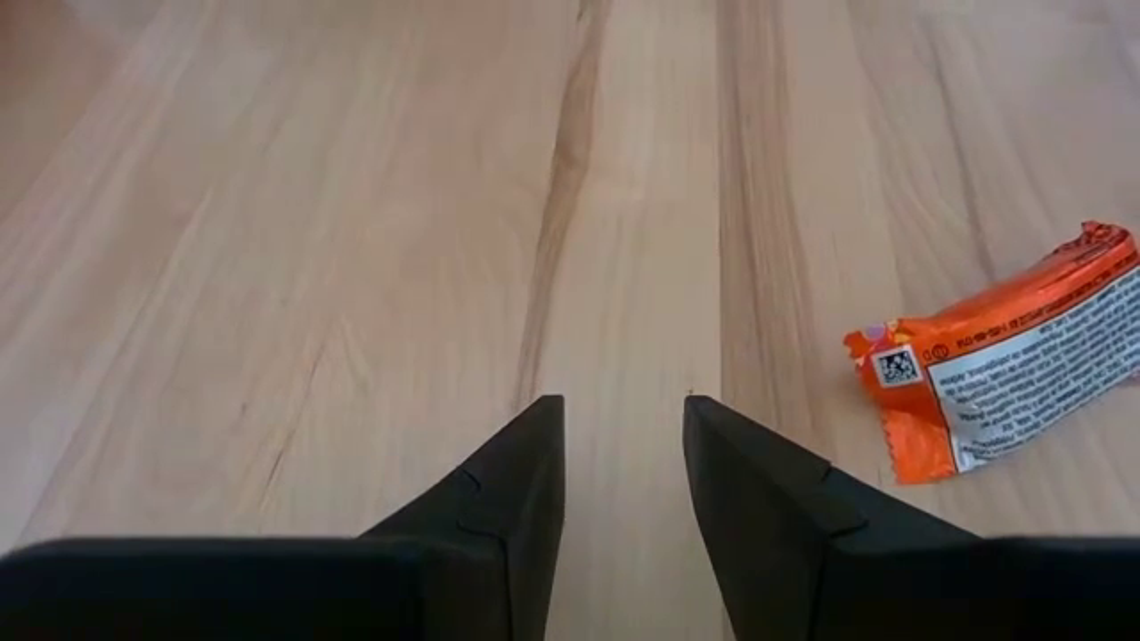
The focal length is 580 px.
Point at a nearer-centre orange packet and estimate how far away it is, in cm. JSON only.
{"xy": [975, 373], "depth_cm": 12.5}
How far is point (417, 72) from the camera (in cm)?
18.2
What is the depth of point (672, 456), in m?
0.127
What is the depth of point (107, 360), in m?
0.133
